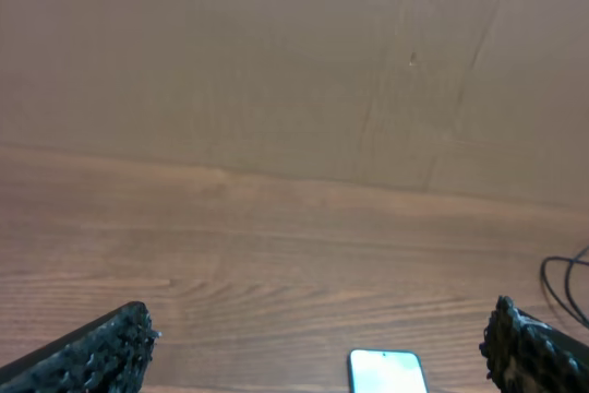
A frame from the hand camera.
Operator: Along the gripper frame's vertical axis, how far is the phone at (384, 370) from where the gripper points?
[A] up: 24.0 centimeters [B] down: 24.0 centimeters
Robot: B
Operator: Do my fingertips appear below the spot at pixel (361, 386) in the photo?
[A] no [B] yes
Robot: A
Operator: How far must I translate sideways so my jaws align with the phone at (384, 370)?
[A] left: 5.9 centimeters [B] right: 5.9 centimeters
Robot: B
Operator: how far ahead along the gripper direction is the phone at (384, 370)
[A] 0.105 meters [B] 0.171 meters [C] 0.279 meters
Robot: B
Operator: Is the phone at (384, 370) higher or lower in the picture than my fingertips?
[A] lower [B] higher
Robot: A
